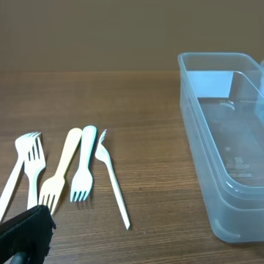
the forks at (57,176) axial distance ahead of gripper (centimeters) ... 18
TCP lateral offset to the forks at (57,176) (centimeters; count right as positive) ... -14
